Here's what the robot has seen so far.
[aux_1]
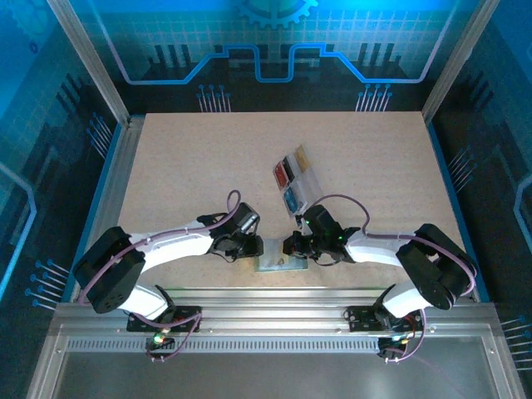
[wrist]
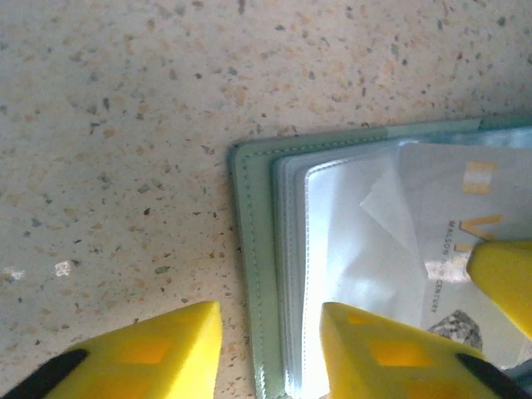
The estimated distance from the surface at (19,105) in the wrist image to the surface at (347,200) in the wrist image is 0.095 meters.
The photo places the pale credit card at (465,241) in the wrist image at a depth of 0.118 meters.
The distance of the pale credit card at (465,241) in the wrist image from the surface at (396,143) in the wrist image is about 0.044 meters.
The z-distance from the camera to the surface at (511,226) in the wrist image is 0.112 meters.
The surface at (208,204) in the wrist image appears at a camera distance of 0.103 meters.
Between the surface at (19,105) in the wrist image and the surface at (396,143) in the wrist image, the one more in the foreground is the surface at (19,105) in the wrist image.
